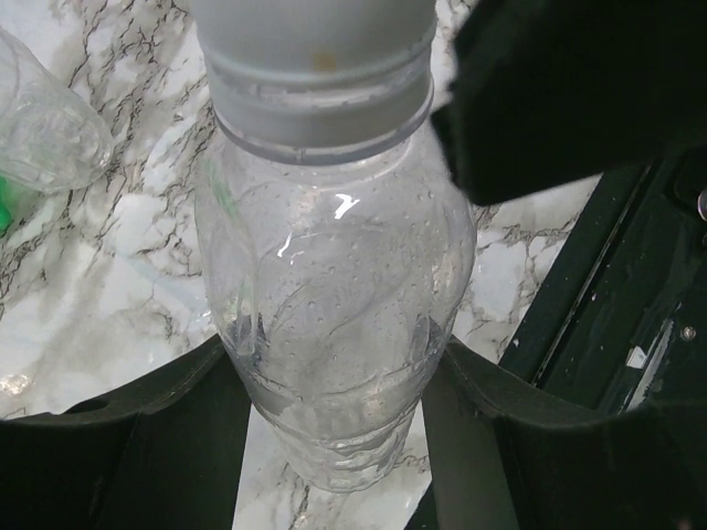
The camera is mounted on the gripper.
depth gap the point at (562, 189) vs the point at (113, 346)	4.4 centimetres
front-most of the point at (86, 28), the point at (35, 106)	The point at (35, 106)
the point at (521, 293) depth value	30.7 centimetres
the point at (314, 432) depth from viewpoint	9.1 centimetres
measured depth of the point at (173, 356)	27.8 centimetres
